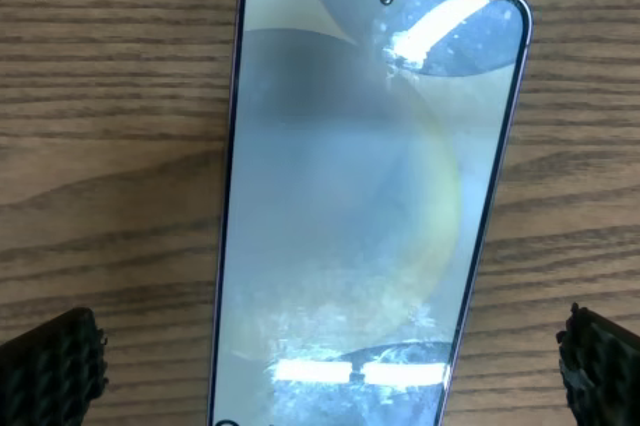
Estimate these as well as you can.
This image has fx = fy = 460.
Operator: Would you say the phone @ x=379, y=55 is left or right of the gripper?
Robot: Right.
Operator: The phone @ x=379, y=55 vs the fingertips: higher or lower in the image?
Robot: Higher.
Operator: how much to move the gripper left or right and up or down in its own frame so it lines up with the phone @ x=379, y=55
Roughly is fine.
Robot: 2 cm right / 5 cm up.
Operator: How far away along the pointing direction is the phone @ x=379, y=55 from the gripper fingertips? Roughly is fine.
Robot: Roughly 5 cm.
